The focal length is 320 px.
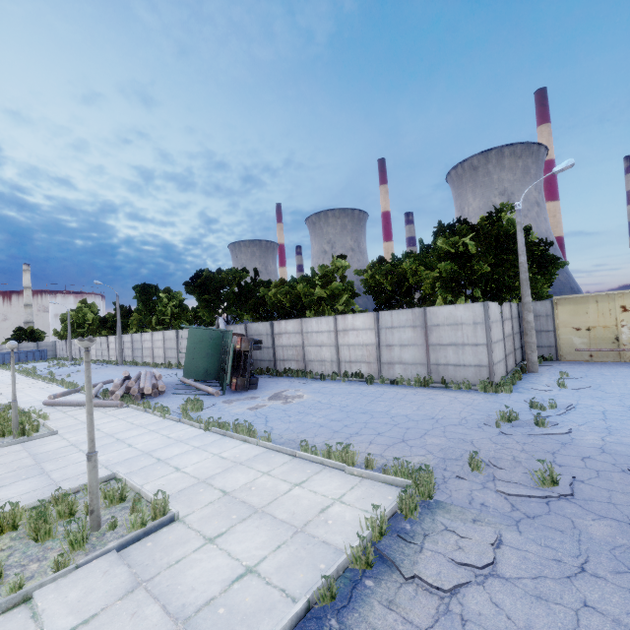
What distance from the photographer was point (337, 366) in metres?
19.2

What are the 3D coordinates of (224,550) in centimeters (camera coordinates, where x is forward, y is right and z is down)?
(473, -135, 354)

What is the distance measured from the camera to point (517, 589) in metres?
3.72

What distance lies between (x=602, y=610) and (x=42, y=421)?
55.8 ft

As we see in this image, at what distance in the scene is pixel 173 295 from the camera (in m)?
37.9

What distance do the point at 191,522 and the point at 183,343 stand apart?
28.2 metres

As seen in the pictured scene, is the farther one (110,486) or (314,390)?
(314,390)

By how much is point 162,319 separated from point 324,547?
121 feet

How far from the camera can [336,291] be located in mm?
21344

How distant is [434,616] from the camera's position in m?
3.46

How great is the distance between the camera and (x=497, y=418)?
373 inches

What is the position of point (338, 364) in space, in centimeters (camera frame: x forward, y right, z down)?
(1908, 140, 301)

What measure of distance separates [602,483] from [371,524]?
14.9 ft

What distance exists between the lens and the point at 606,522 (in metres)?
4.75

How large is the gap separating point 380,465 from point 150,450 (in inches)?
259

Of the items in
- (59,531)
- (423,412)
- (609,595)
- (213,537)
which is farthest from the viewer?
(423,412)

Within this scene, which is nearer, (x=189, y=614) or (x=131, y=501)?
(x=189, y=614)

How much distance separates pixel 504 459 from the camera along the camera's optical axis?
687 cm

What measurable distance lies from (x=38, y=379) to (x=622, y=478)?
38358mm

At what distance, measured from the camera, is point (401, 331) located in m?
16.7

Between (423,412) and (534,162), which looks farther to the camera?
(534,162)

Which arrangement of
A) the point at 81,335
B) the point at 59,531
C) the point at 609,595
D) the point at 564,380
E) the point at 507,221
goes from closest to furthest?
the point at 609,595 < the point at 59,531 < the point at 564,380 < the point at 507,221 < the point at 81,335

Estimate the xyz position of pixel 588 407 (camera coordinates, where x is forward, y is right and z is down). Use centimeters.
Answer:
(1018, 883, 297)
